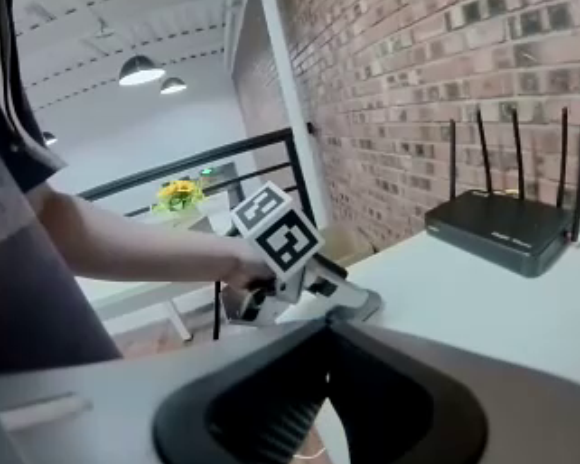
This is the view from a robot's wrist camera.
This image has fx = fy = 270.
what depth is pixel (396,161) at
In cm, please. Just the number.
95.9
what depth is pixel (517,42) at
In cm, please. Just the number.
34.5
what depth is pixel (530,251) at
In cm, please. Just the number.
30.5
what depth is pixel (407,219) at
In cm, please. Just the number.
104.0
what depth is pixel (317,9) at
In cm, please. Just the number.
105.3
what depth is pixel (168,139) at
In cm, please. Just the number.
452.5
